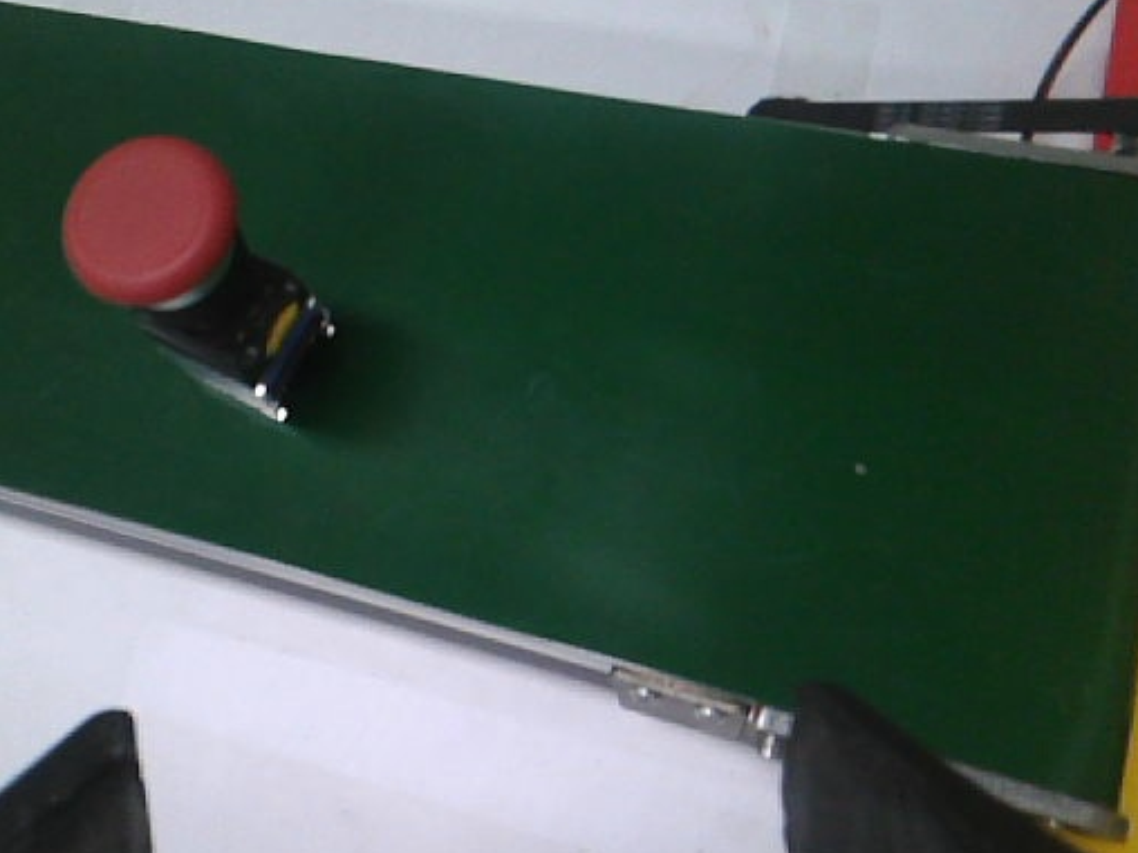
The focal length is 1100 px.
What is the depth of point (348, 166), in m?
0.316
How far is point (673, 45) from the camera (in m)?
0.390
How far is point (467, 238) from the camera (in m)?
0.303
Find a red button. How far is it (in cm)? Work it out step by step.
Location: (151, 216)
Opposite edges: (63, 221), (236, 221)
Size in pixels = 236 - 63 = 173 px
True size ≈ 3.7 cm
Distance = focal length * true size / size in pixels = 1100 * 3.7 / 173 = 23.5 cm
